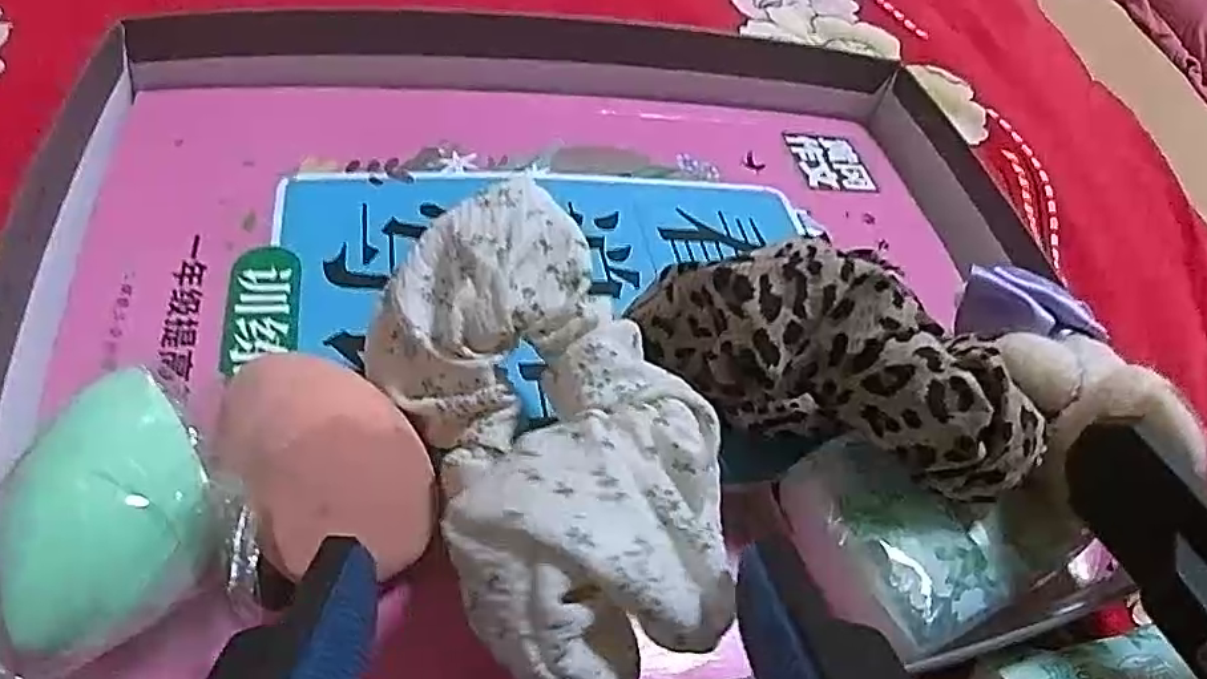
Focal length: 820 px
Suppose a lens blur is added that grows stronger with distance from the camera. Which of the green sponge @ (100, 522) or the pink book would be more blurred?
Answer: the pink book
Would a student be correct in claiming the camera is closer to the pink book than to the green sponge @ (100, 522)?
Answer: no
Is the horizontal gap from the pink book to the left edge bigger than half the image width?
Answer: no
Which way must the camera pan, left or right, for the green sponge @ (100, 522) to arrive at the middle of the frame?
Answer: left
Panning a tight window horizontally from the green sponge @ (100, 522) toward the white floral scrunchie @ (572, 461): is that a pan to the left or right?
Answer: right
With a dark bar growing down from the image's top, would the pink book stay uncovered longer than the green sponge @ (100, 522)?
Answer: no
